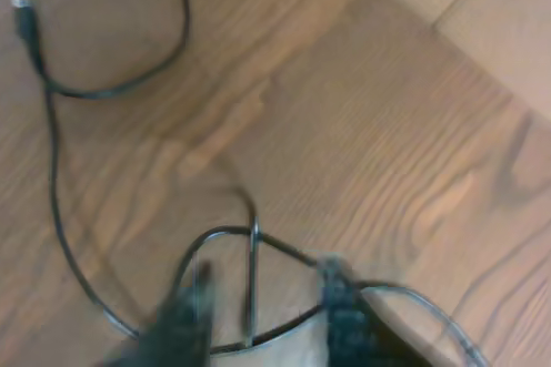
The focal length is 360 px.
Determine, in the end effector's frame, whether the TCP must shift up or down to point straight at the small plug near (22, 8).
Up
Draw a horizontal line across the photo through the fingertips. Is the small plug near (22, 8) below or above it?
Above
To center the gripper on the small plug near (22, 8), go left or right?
Left
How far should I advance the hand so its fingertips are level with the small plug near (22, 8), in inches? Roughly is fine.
11 inches
